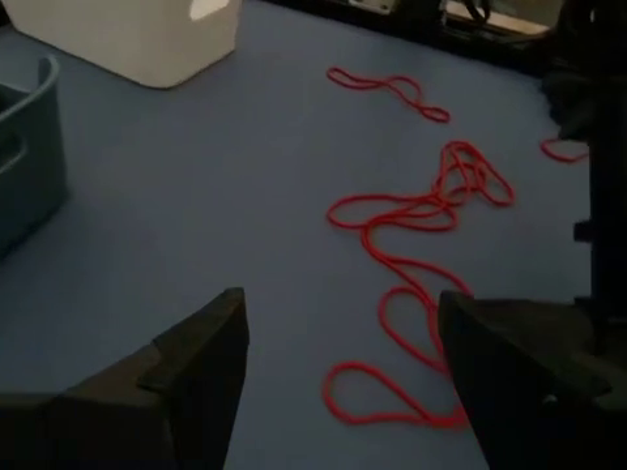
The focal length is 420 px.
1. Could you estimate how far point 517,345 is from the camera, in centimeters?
approximately 8 centimeters
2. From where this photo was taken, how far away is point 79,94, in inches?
approximately 13 inches
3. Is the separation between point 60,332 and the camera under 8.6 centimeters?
no
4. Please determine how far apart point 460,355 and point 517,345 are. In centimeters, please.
approximately 2 centimeters
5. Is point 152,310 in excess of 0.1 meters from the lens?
yes
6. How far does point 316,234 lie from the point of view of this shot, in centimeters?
approximately 27 centimeters
